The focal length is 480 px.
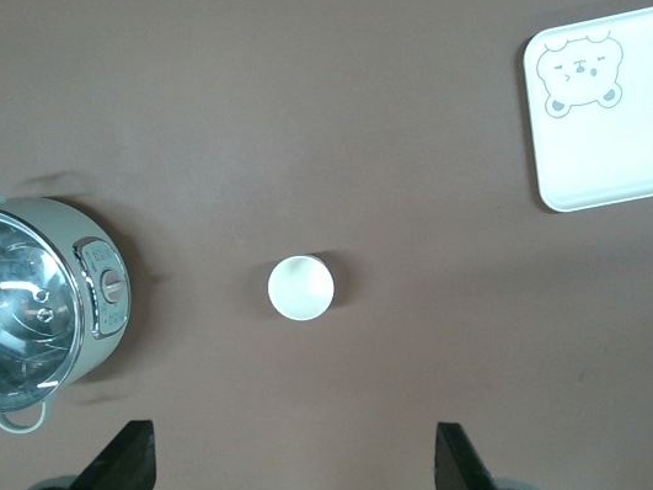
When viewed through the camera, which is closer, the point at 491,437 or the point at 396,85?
the point at 396,85

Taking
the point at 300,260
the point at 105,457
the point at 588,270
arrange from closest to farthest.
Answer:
the point at 105,457
the point at 300,260
the point at 588,270

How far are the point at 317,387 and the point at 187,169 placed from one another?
13.56 inches

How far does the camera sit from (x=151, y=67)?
61.8 centimetres

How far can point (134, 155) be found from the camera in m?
0.632

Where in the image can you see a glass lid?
(12,307)

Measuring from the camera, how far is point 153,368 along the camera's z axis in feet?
2.187

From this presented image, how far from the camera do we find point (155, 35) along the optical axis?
614mm

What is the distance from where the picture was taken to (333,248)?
0.634m

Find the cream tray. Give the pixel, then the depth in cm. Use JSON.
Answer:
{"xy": [629, 152], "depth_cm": 60.0}

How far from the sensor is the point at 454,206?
2.034ft

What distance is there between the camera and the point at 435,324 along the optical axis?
639mm

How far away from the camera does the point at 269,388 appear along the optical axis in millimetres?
662

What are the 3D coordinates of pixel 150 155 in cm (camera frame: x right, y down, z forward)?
(-23.2, -11.7, 63.2)

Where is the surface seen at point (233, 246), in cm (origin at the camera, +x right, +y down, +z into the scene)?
(-12.5, 0.3, 64.1)

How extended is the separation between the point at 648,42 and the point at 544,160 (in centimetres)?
18.1

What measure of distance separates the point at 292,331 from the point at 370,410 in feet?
0.516

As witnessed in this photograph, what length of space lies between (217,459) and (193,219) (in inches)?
13.75

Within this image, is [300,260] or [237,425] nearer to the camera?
[300,260]
